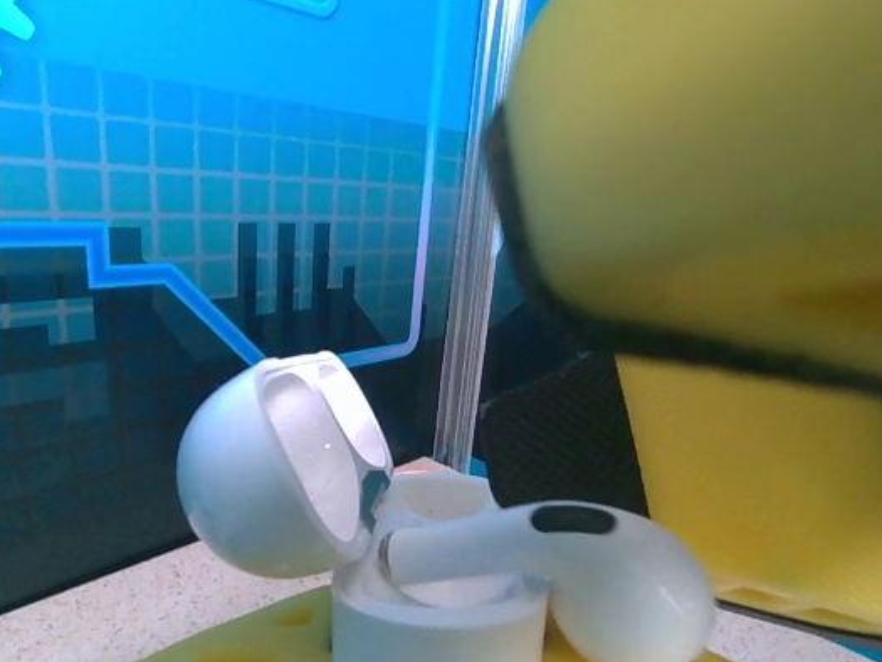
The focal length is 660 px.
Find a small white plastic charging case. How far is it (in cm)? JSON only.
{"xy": [264, 489], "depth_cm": 5.7}
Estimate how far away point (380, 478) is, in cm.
8.6
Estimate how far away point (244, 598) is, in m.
0.545
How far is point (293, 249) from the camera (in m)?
0.628
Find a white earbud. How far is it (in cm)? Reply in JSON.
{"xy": [630, 590], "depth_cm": 5.8}
